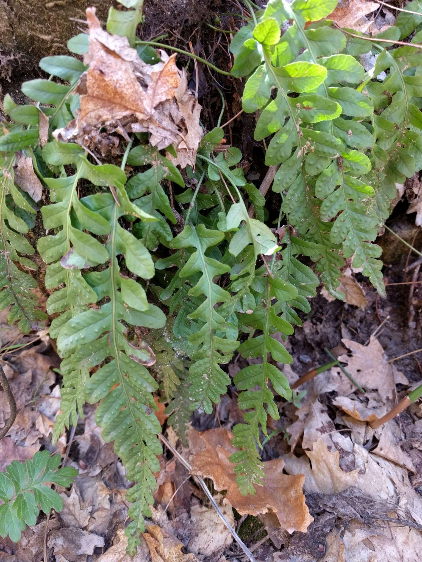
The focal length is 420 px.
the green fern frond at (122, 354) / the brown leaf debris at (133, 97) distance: 14cm
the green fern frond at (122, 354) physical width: 5cm
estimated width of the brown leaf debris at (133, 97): 7cm
